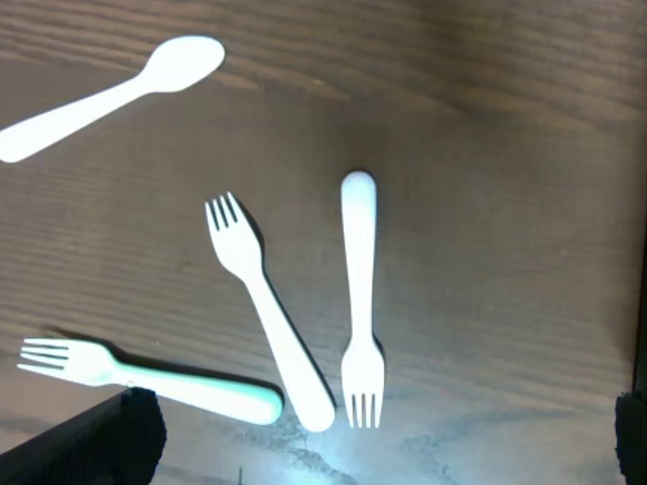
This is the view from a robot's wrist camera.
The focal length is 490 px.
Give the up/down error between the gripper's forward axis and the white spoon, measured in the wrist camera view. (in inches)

up by 0.8

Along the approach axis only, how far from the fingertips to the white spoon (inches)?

10.0

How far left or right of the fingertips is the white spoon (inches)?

left by 7.0

